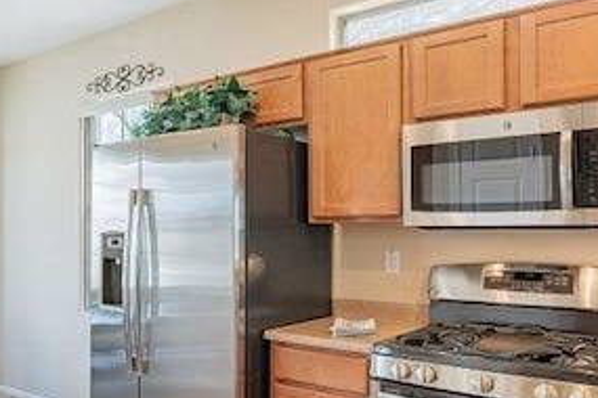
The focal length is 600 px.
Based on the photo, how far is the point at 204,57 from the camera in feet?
12.6

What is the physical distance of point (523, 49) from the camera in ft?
8.43

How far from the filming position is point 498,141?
2.56 metres

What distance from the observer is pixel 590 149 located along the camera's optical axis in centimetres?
239

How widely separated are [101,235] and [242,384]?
1.14 meters

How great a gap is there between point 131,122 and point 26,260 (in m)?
1.61

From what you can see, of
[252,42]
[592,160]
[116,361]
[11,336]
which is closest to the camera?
[592,160]

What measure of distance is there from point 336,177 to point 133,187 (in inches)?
38.8

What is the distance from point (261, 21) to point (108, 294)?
5.88ft

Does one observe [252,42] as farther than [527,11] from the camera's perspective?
Yes

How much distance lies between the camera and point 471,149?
102 inches

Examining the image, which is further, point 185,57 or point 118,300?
point 185,57

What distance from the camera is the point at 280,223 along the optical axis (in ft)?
9.35

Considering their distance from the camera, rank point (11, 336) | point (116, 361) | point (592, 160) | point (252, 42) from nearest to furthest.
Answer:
point (592, 160) → point (116, 361) → point (252, 42) → point (11, 336)

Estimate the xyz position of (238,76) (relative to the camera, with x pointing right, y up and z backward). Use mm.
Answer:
(-344, 644, -3260)

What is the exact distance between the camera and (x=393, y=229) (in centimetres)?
307

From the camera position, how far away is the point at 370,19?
10.9 feet

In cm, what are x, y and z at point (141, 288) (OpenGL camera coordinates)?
(-77, -43, -281)

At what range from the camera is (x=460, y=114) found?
8.73 ft

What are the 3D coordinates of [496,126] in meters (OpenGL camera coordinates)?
(0.72, 0.27, -2.55)

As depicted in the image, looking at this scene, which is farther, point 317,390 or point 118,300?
point 118,300

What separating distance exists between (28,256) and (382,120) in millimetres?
3390

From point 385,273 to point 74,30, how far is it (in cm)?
294
